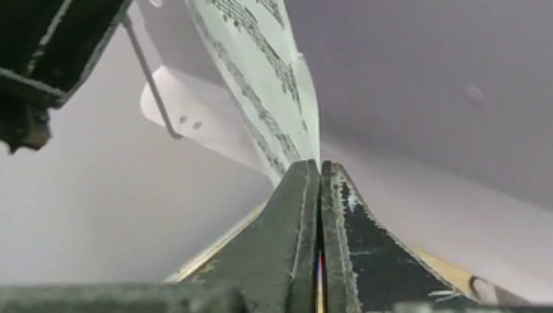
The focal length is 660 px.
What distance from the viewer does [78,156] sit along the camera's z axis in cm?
80.4

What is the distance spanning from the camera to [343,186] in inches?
4.82

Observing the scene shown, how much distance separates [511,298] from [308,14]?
0.135 meters

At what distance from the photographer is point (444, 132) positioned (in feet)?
0.827

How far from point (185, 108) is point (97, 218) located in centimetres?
51.9

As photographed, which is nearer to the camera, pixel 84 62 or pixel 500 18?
pixel 500 18

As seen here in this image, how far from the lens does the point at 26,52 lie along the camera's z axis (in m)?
0.274

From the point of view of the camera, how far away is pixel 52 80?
0.285m

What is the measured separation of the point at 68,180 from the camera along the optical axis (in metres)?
0.810

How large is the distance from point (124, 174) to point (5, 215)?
144mm

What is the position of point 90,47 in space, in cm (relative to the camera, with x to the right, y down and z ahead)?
(-8.0, -4.7, 28.6)

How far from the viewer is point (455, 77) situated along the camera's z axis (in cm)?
22.8

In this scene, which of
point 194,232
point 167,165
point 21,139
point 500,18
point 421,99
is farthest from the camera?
point 194,232

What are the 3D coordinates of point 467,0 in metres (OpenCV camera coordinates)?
(0.060, -0.049, 0.201)

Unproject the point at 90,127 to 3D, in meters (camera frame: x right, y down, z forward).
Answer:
(-0.219, -0.036, 0.797)

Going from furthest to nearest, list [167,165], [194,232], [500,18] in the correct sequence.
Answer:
[194,232] > [167,165] > [500,18]

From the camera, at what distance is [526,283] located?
22.8cm

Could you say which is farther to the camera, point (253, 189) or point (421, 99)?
point (253, 189)

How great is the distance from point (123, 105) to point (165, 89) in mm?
431

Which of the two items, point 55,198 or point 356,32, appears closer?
point 356,32

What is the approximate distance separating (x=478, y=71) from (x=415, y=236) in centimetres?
7.6

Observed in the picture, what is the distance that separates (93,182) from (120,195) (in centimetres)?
4.4

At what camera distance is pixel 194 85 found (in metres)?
0.387
